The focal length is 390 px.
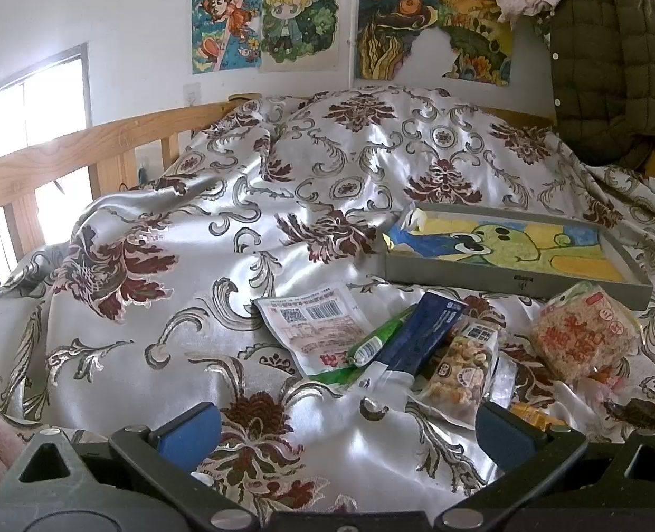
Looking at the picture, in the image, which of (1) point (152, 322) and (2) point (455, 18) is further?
(2) point (455, 18)

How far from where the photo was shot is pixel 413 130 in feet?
2.679

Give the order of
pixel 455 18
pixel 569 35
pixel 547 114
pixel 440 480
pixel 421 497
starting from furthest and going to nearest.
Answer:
pixel 547 114 > pixel 455 18 > pixel 569 35 > pixel 440 480 > pixel 421 497

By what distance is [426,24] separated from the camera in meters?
1.089

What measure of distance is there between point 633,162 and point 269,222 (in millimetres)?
867

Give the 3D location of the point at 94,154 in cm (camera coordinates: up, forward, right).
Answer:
(17.5, 49.9, -34.6)

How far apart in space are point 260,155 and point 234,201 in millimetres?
168

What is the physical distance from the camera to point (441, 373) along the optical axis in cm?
26.5

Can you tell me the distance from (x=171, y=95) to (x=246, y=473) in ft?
4.532

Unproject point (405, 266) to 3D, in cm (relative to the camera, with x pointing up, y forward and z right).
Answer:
(0.0, 46.4, 9.2)

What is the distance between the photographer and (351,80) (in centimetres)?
119.7

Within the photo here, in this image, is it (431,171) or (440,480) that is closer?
(440,480)

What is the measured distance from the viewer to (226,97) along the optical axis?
124.7 cm

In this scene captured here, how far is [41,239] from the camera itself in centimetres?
40.0

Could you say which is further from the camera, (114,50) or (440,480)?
(114,50)

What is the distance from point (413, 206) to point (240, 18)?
0.980 meters

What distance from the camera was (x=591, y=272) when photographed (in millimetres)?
478

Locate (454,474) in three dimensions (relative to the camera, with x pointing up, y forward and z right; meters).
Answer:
(-0.126, 0.207, 0.077)

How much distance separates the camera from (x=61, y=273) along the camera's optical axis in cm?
27.9

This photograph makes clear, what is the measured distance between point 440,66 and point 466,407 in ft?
3.977

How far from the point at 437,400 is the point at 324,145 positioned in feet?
2.065

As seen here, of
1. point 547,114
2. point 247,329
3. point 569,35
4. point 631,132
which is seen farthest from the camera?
point 547,114

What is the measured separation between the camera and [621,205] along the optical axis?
646mm
